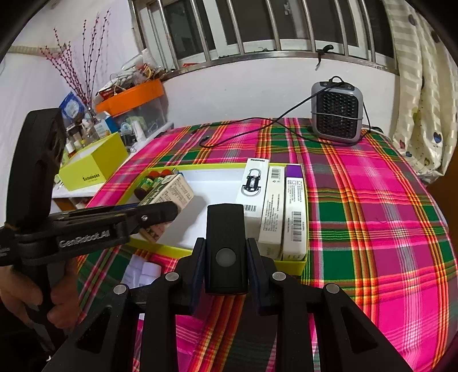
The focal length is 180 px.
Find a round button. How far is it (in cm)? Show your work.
Location: (226, 256)
Endpoints: (215, 257), (236, 257)
Span in the image = 236 - 215 = 21 px
Actual span: about 1.3 cm
Depth = focal length * actual span / span in the image = 180 * 1.3 / 21 = 11.1 cm
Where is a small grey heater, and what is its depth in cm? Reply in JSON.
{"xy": [337, 107], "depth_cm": 27.7}
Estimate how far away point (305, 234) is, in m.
0.15
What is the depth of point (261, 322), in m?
0.13
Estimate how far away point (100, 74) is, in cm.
58.7
